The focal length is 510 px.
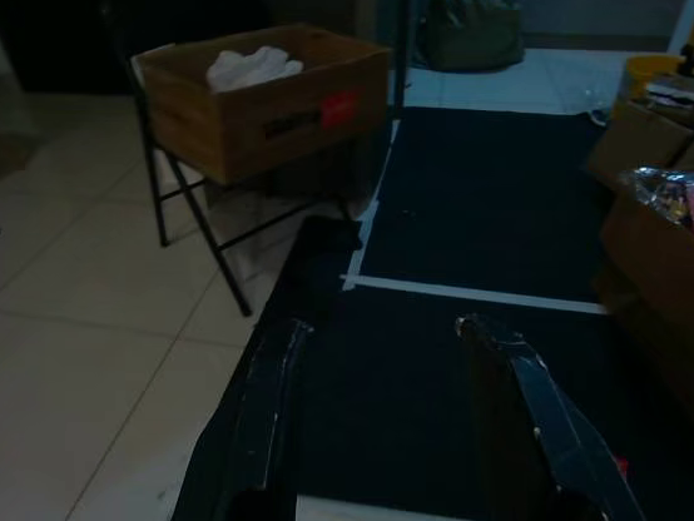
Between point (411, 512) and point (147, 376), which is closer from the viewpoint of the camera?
point (411, 512)

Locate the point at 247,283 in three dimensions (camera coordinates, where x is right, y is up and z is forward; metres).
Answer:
(-0.262, -0.061, 1.358)

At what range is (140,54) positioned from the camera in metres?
1.149

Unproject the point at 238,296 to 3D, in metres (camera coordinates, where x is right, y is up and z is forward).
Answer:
(-0.261, -0.086, 1.241)

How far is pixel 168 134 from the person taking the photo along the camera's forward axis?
41.68 inches

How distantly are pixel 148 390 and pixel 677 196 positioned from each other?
1128mm

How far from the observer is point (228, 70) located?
1.072 m

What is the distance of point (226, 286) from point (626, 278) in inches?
37.91

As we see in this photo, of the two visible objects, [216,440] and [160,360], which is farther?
[160,360]

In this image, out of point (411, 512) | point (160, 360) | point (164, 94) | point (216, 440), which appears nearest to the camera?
point (216, 440)

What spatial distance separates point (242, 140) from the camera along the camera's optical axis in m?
0.947

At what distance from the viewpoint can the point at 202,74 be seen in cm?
114.9

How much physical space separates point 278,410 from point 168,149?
43.72 inches

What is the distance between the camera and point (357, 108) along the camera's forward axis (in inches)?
43.60

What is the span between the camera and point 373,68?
108.3 centimetres

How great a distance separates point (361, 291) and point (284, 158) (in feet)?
1.387

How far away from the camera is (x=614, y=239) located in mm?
1139

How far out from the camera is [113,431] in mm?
1017

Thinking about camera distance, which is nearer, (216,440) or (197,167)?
(216,440)

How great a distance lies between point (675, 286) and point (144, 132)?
45.73 inches

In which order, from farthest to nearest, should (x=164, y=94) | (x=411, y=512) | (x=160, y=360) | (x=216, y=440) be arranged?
(x=160, y=360) > (x=164, y=94) > (x=411, y=512) > (x=216, y=440)

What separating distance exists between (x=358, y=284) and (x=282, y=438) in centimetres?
125.7

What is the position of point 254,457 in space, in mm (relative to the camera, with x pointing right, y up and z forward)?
(-12, -26, 66)
